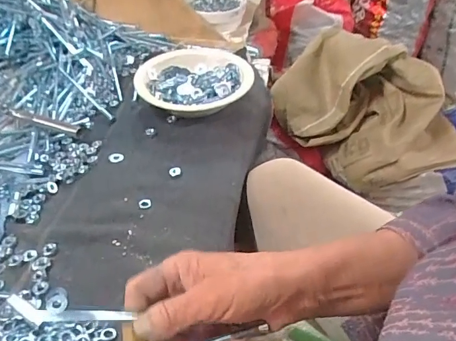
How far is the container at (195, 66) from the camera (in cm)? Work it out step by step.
Opposite edges: (134, 88), (254, 75)
Physical size ≈ 18.3 cm
Size in pixels = sqrt((254 - 134)^2 + (88 - 75)^2) = 121 px
Focal length ≈ 410 px
Depth = focal length * physical size / size in pixels = 410 * 18.3 / 121 = 62.0 cm
